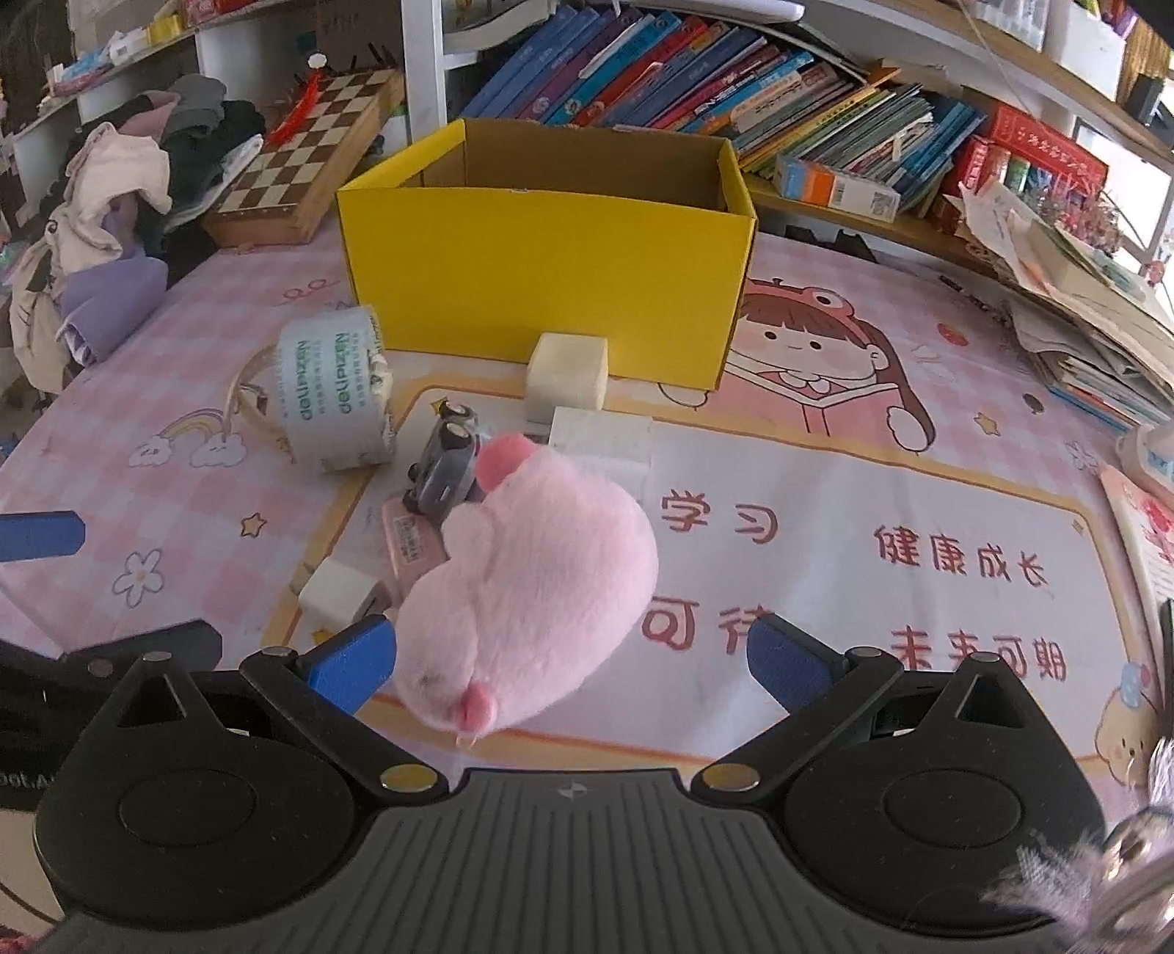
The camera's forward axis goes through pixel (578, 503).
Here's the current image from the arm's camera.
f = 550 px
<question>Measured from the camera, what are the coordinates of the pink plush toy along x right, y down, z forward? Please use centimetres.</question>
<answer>-0.6, 2.8, 16.8</answer>
